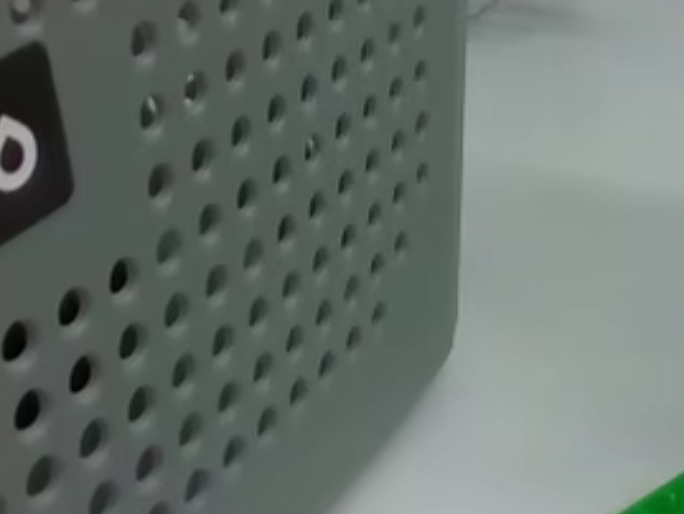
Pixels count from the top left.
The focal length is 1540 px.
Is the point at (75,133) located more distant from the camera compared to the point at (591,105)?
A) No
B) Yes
A
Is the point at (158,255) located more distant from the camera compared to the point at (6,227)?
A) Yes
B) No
A
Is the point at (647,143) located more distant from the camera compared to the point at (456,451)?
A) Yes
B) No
A
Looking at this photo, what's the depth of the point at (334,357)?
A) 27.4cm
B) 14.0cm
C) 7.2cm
A
